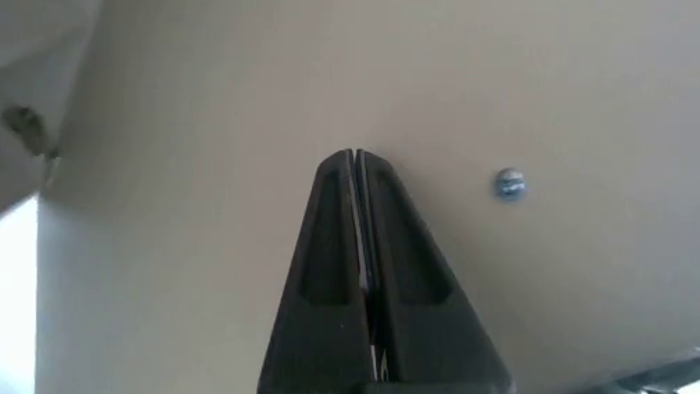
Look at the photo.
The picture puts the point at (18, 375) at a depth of 0.543 m.
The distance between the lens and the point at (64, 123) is 0.442 m.
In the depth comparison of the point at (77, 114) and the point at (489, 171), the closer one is the point at (489, 171).
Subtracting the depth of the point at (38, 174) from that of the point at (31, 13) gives -0.135 m.
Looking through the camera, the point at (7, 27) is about 0.332 m away.
